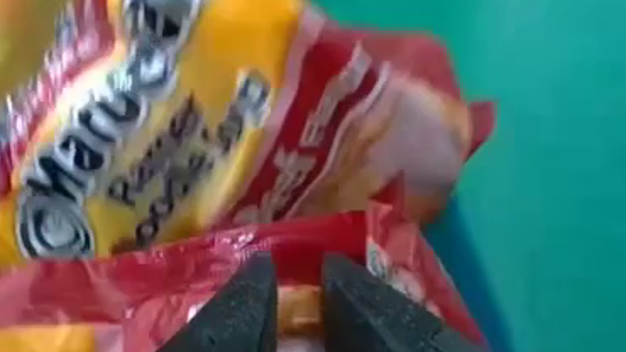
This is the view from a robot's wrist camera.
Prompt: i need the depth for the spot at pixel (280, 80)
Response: 4.1 in or so.

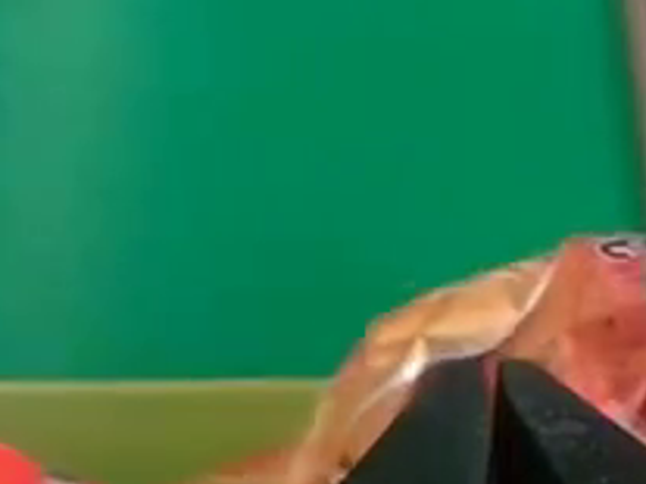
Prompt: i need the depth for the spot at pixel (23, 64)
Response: 11.1 in or so.

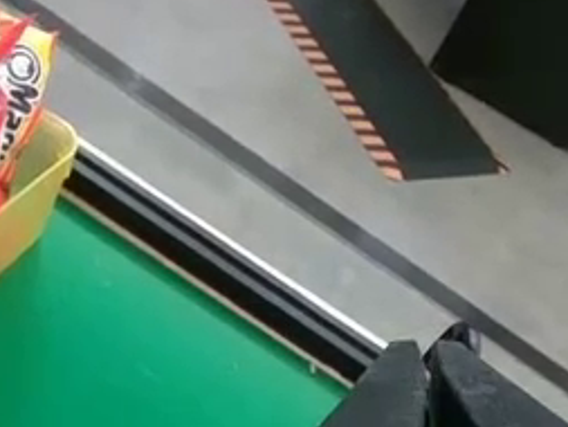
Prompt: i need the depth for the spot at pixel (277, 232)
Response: 70.3 in or so.

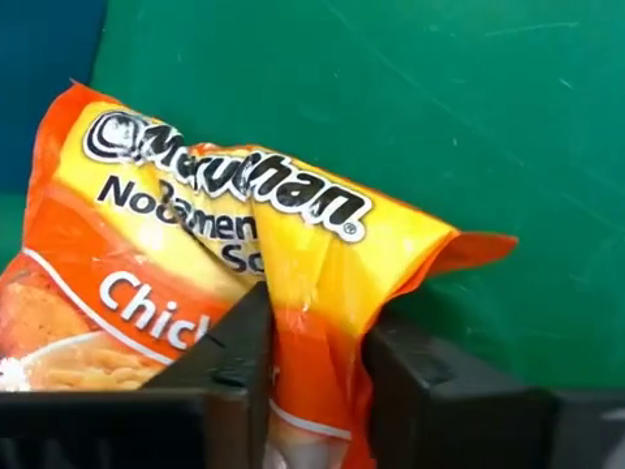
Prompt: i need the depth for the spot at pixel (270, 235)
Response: 3.6 in or so.

